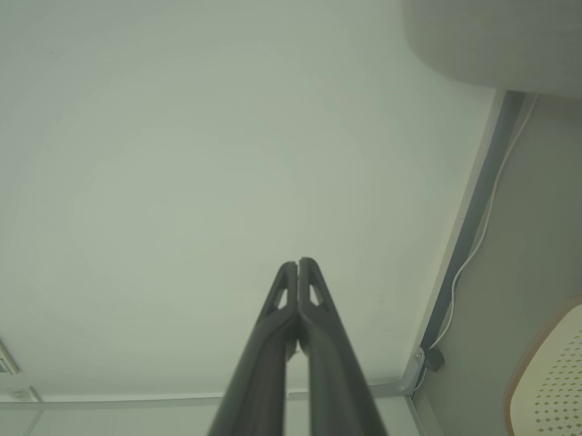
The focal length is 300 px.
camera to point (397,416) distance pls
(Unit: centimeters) 89.7 cm
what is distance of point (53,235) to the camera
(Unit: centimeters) 66.4 cm
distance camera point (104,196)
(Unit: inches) 25.1 in
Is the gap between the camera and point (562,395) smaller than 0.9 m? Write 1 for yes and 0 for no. 1
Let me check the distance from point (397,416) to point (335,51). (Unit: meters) 1.032 m
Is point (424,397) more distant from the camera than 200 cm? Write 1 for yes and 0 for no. 0
